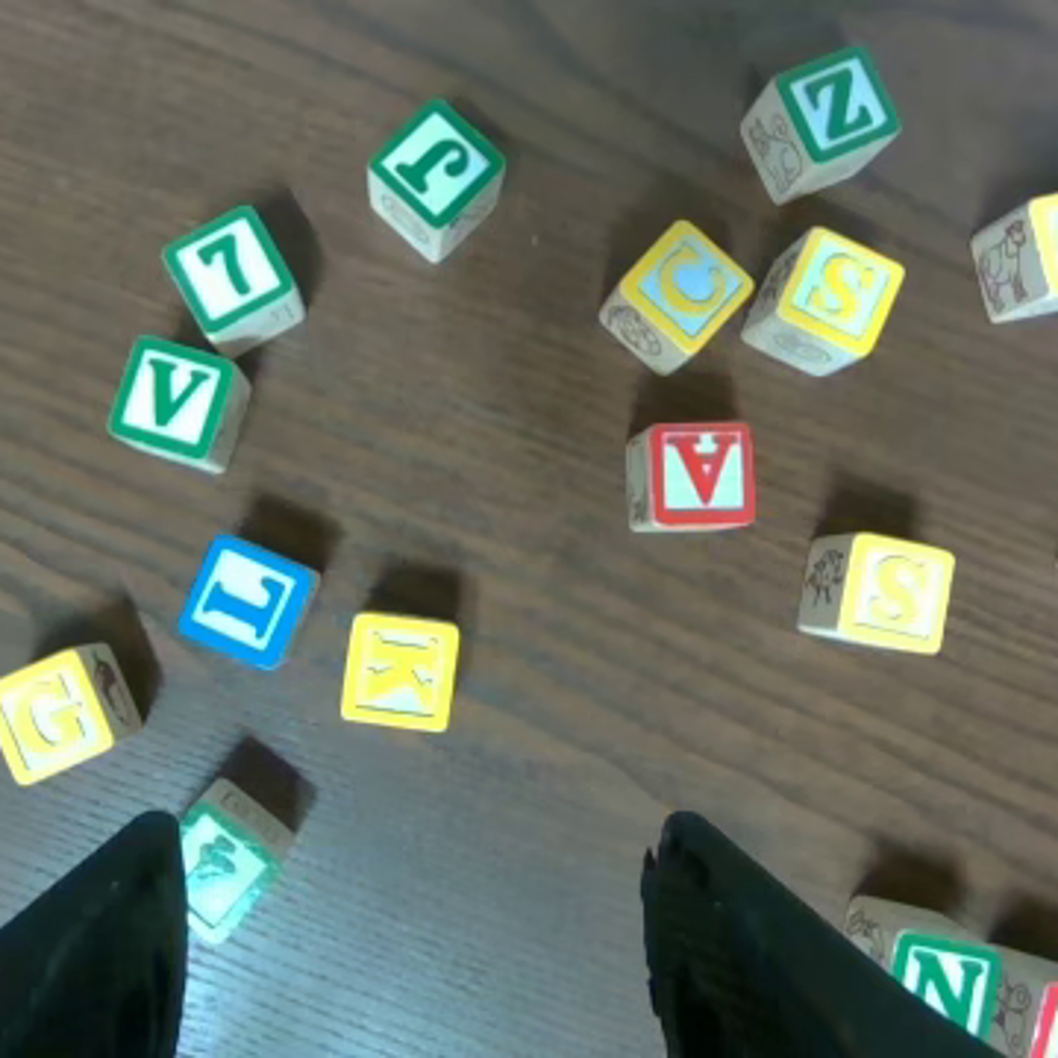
Prompt: After a left-right flip of the image, is the yellow block at column 407, row 648 to the right or left of the blue block at column 248, row 601?
Response: left

Prompt: Which direction, as seen by the camera, would carry the blue block at column 248, row 601 away from the yellow block at column 407, row 648 rather than toward it: right or left?
Response: left

